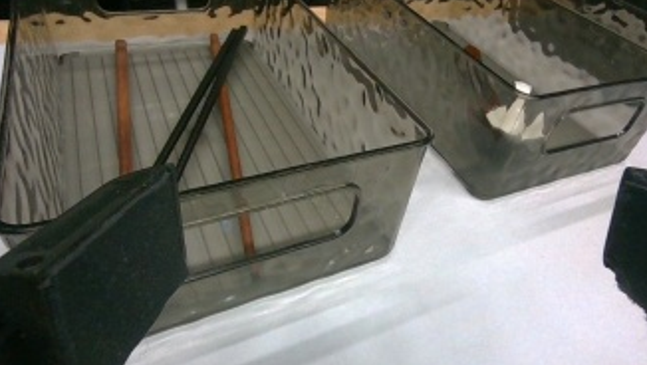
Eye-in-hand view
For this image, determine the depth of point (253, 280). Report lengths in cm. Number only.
18.6
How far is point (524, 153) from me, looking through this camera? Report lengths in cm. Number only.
24.4
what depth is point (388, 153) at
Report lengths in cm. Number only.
16.7
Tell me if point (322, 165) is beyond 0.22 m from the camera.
no
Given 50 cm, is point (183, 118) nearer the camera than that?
yes
